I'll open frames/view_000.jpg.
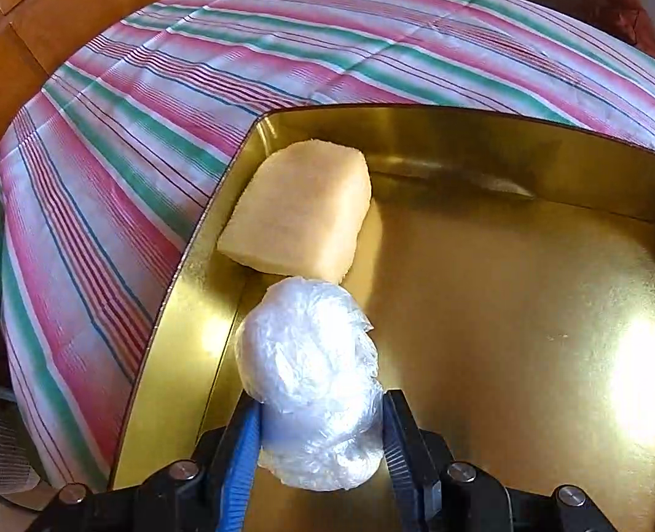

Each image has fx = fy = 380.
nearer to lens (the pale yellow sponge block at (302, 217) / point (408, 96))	pale yellow sponge block at (302, 217)
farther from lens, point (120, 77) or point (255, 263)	point (120, 77)
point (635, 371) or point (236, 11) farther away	point (236, 11)
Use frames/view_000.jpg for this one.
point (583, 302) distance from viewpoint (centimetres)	16
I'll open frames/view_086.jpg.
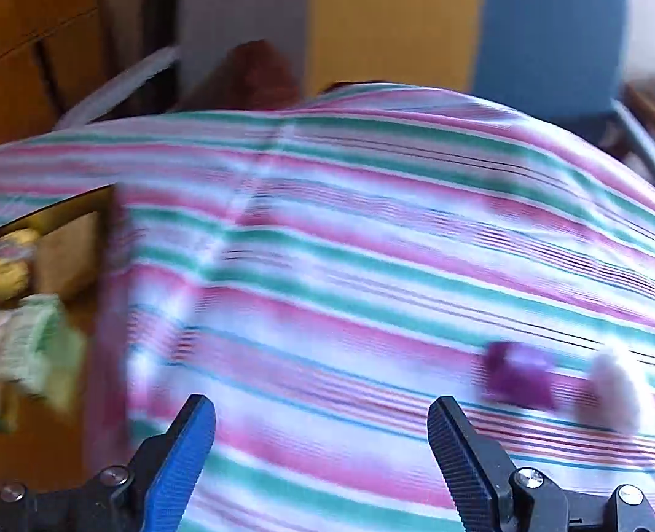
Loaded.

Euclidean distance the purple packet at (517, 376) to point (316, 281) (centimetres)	16
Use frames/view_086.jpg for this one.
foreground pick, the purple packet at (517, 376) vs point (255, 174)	purple packet at (517, 376)
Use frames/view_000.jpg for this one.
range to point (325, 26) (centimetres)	32
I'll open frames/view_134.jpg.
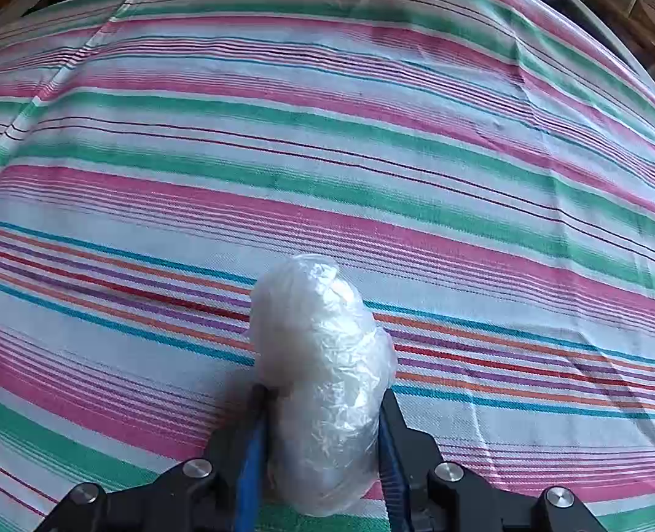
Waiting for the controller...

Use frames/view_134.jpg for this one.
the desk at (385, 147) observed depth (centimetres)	19
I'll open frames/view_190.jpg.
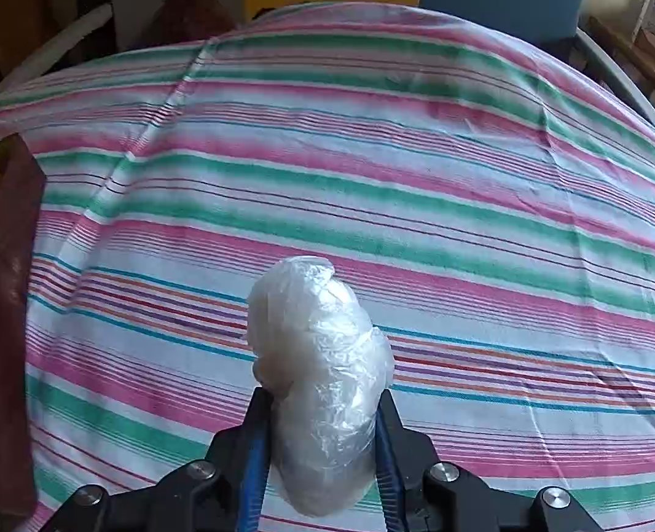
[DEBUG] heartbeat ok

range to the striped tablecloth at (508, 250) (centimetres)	23
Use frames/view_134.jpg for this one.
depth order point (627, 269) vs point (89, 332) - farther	point (627, 269)
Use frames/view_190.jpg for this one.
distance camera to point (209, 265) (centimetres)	21
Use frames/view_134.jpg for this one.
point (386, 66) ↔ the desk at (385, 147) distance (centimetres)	8
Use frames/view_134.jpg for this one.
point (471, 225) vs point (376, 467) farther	point (471, 225)
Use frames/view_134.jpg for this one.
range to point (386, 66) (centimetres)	23
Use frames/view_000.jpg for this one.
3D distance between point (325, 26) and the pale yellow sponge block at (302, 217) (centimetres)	28
